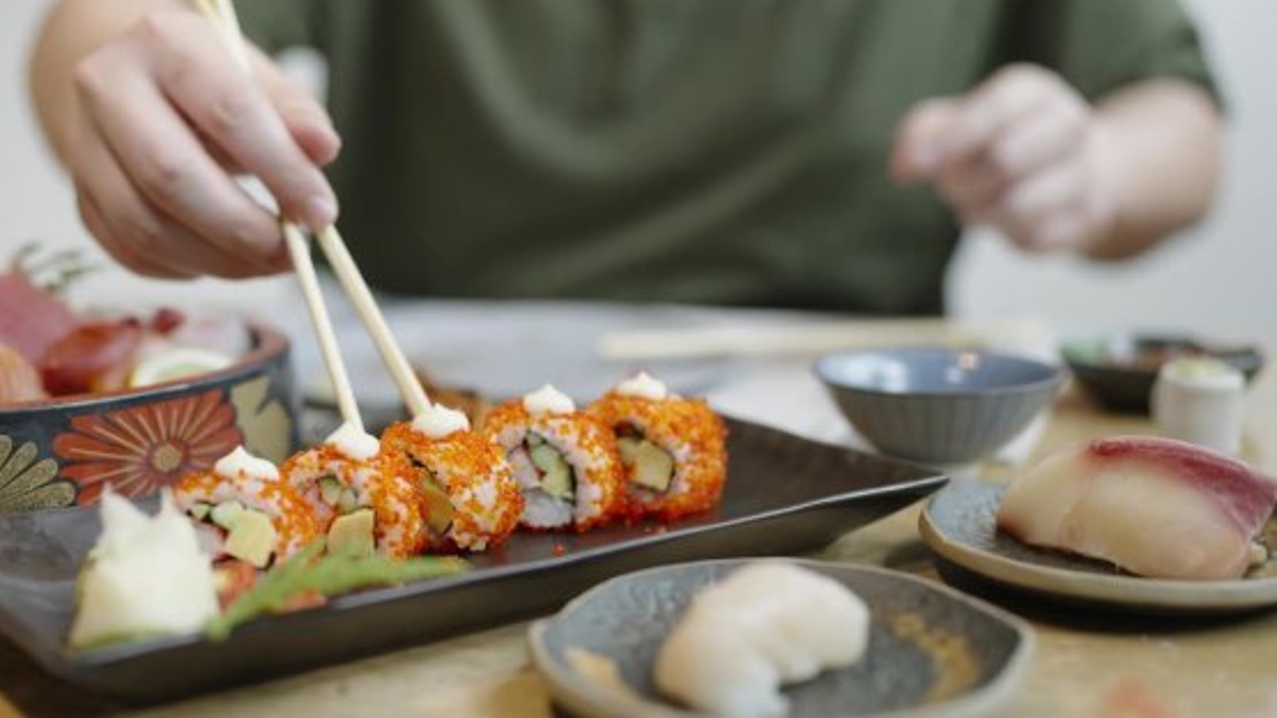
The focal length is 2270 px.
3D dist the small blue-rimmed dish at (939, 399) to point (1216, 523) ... 17cm.
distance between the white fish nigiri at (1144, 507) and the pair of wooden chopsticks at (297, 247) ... 32cm.
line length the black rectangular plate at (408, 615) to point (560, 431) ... 12cm.
